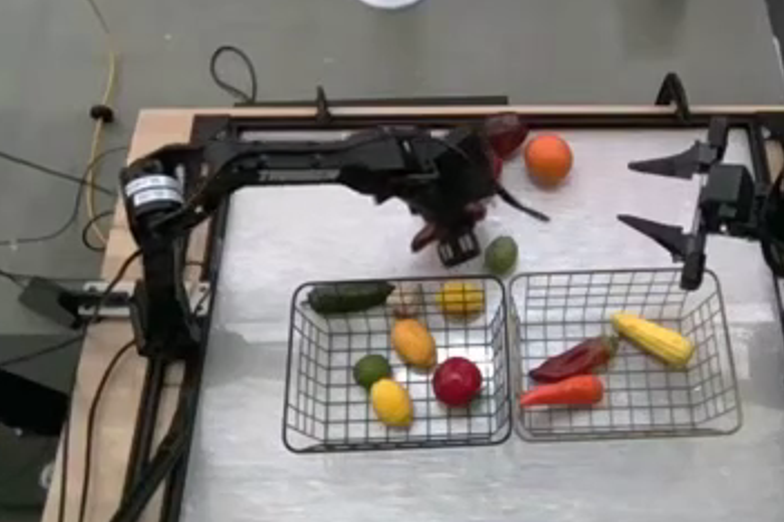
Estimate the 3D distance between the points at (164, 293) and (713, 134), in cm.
66.3
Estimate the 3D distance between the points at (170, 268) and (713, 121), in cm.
62.6
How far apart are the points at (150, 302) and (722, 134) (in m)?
0.694
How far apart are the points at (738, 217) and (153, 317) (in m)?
0.698
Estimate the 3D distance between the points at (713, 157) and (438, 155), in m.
0.314
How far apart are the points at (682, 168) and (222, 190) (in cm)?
48.4
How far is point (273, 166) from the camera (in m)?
0.733
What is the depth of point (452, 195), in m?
0.930
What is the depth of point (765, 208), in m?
0.717
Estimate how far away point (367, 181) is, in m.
0.801
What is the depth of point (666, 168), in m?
0.780
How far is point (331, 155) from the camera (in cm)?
78.1
